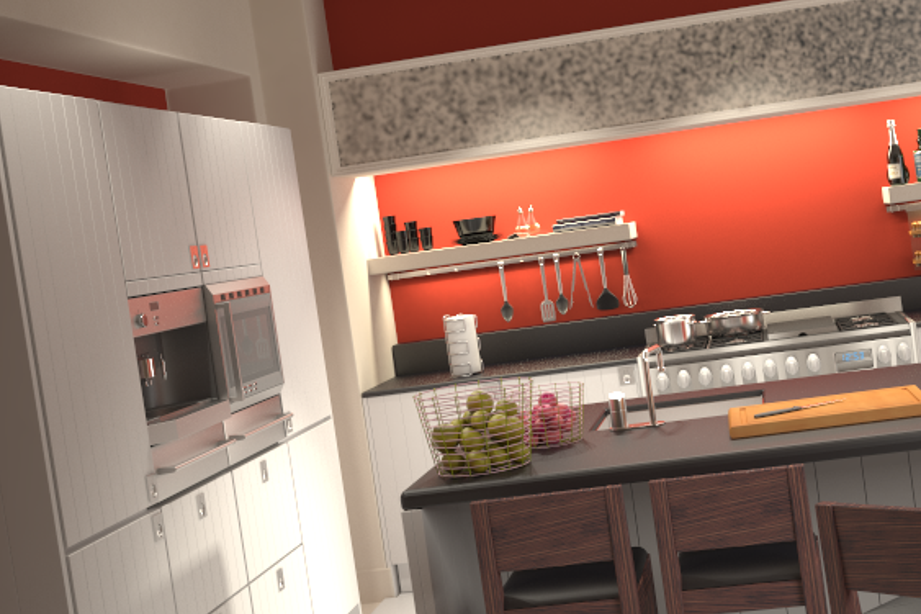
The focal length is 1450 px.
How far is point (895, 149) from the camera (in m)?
7.183
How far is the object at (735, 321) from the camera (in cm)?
732.9
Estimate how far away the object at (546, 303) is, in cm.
771.8
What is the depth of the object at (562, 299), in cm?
769.6
